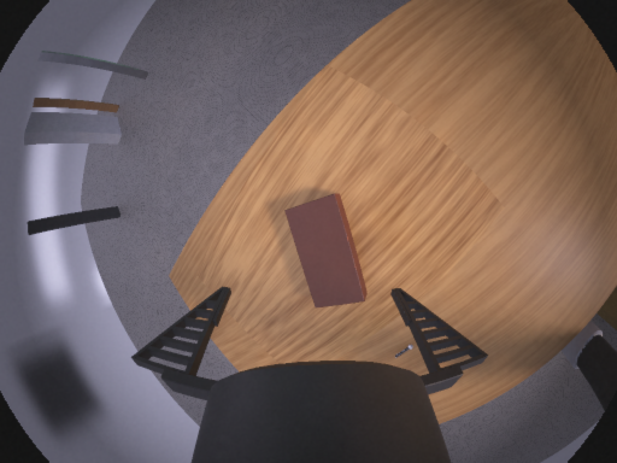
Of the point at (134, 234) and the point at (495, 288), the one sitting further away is the point at (134, 234).
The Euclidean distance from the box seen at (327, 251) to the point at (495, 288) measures 0.234 m.
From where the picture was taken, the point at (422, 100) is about 0.201 m away.
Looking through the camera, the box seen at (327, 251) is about 0.252 m away.
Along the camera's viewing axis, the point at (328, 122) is 0.249 m out.
